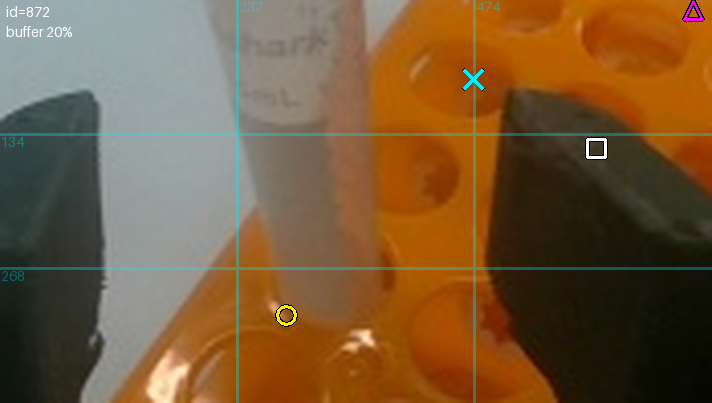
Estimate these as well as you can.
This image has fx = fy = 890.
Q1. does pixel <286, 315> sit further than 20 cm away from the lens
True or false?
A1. False.

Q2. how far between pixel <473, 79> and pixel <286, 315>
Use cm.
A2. Approximately 5.8 cm.

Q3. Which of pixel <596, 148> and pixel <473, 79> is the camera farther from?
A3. That would be pixel <473, 79>.

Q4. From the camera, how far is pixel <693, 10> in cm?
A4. Pixel <693, 10> sits about 16.8 cm away.

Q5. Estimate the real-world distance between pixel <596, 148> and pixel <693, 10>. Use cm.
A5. They're about 9.1 cm apart.

